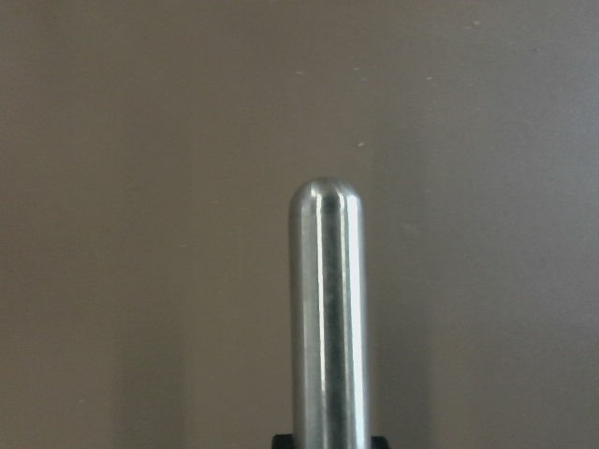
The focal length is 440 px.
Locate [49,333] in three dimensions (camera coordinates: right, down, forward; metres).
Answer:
(-0.115, 0.049, 0.199)

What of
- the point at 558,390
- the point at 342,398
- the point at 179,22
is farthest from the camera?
the point at 558,390

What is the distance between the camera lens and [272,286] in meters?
0.217

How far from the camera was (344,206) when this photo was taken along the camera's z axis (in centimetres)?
11.4

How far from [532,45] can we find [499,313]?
6.30 inches

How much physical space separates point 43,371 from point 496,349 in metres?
0.229

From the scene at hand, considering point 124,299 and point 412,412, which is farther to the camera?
point 412,412

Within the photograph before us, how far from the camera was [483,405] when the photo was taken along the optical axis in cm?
23.5

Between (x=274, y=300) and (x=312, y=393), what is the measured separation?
11.3 cm

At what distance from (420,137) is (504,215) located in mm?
65

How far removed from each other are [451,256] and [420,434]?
0.095m

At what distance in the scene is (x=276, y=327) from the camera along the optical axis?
0.706 feet

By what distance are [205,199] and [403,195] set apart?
0.105m

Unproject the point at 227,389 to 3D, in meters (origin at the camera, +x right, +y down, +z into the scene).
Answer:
(-0.035, 0.078, 0.209)

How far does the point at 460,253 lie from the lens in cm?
24.0

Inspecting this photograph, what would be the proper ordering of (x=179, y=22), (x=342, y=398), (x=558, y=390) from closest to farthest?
(x=342, y=398) → (x=179, y=22) → (x=558, y=390)

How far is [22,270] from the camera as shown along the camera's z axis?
200 millimetres

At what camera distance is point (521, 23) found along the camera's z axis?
25.9cm

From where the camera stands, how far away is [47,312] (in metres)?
0.200

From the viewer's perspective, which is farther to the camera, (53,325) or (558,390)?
(558,390)

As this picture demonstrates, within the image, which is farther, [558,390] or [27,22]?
[558,390]

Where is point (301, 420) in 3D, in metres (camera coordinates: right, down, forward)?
(0.000, 0.047, 0.106)

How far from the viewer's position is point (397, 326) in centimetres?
23.0
